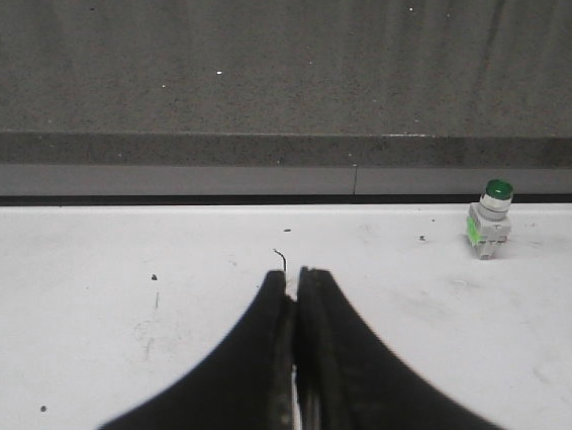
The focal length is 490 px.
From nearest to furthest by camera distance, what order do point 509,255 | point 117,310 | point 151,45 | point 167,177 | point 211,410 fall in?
point 211,410 < point 117,310 < point 509,255 < point 167,177 < point 151,45

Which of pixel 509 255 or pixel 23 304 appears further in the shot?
pixel 509 255

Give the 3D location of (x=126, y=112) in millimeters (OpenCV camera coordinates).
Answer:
(-173, -111, 542)

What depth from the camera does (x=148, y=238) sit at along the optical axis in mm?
528

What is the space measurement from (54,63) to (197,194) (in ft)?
0.87

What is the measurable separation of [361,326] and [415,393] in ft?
0.07

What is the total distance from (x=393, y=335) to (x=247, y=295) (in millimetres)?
138

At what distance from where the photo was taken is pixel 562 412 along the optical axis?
38.1 cm

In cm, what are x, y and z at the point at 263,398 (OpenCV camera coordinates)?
(-0.3, 2.4, 6.8)

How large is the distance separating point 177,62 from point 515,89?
1.417ft

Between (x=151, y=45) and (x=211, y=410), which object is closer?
(x=211, y=410)

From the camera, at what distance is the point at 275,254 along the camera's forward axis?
513 millimetres

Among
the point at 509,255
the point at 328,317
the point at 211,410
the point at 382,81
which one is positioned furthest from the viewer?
the point at 382,81

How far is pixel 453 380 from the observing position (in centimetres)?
40.1

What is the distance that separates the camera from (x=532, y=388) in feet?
1.30

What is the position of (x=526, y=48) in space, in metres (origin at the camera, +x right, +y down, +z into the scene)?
(0.352, -0.244, 0.711)

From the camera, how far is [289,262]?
50.4 centimetres

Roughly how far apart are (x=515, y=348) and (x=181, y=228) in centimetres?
34.5

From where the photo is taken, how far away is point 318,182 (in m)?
0.56

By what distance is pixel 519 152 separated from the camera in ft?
1.73

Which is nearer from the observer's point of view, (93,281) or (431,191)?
(93,281)

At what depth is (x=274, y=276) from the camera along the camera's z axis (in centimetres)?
12.3
